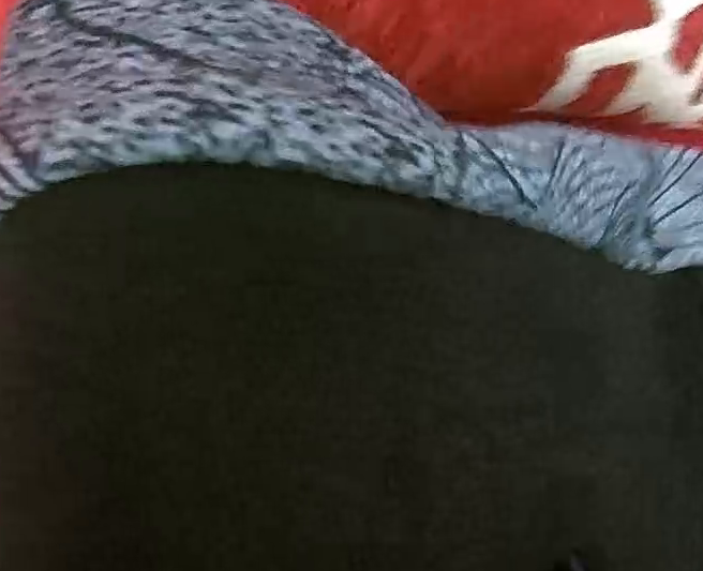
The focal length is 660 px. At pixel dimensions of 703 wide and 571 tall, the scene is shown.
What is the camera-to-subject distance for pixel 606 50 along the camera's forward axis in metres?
0.20

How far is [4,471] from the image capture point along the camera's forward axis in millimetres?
82

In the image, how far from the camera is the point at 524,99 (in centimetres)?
21.1

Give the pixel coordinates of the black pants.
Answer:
(367, 510)

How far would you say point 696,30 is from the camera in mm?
204

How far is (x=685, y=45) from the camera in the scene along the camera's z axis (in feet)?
0.68

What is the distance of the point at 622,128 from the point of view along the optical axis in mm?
243
